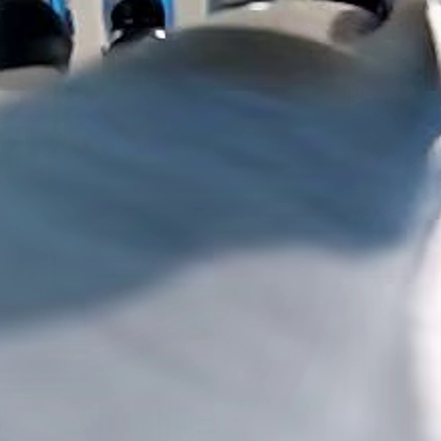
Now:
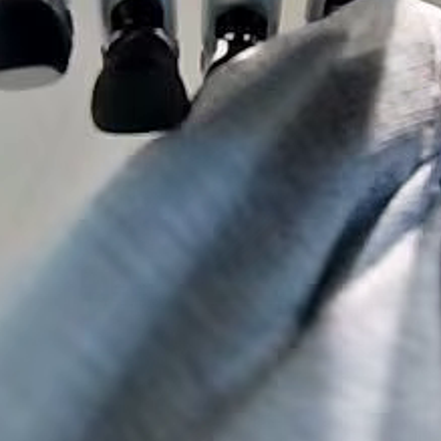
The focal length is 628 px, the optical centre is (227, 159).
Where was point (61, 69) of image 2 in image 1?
on the gripper
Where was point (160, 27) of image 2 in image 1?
on the gripper
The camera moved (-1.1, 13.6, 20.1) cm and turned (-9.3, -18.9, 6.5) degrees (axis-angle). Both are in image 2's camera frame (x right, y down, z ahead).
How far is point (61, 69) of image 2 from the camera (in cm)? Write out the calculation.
Match in image 1: it moves with the camera, so can't triangulate
Depth ~ 11.5 cm
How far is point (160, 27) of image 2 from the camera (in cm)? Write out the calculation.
Match in image 1: it moves with the camera, so can't triangulate
Depth ~ 13.1 cm
